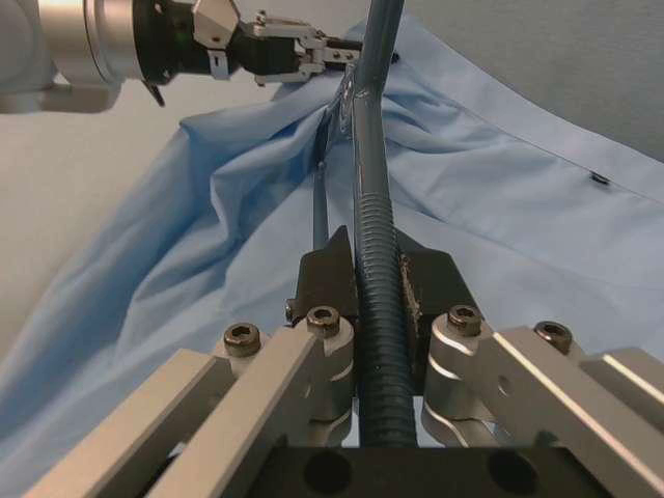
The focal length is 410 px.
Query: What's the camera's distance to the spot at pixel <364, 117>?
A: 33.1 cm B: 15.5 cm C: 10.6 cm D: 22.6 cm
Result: D
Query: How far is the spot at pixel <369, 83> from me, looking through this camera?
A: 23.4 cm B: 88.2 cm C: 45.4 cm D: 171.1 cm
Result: A
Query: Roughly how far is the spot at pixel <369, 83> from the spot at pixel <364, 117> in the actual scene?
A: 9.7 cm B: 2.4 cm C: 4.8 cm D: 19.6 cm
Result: B
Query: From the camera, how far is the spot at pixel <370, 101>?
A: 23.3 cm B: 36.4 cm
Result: A
